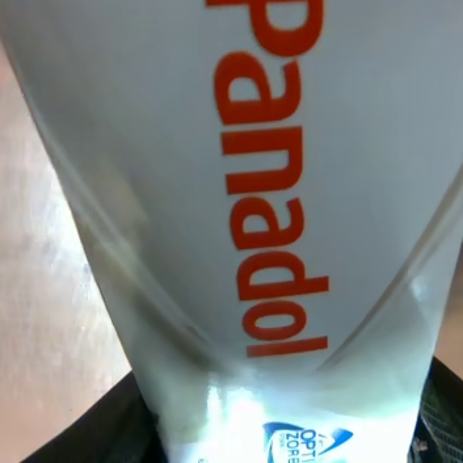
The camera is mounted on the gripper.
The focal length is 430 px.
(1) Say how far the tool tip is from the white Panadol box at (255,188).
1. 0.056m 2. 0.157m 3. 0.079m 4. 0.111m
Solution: 1
